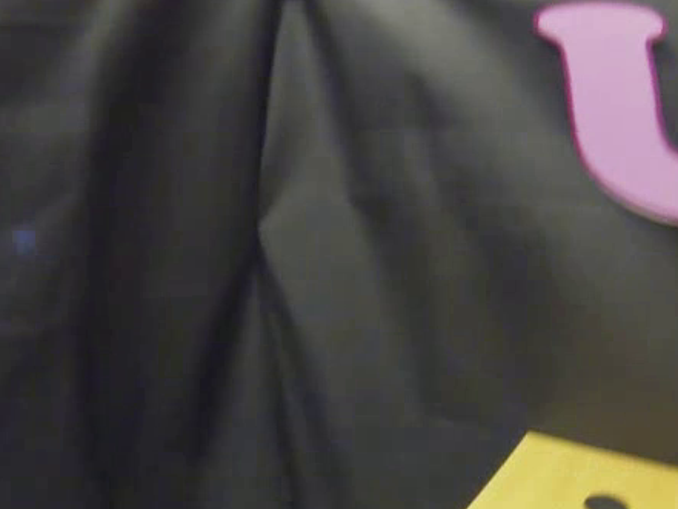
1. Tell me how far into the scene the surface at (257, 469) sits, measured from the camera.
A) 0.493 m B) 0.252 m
A
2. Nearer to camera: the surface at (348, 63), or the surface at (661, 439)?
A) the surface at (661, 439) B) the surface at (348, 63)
A
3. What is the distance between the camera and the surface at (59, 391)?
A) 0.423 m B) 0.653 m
A
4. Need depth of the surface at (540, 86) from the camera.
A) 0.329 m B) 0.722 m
A
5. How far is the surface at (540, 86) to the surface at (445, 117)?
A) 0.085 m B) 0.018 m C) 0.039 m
A
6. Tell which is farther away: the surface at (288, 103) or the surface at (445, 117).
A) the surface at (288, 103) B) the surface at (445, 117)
A
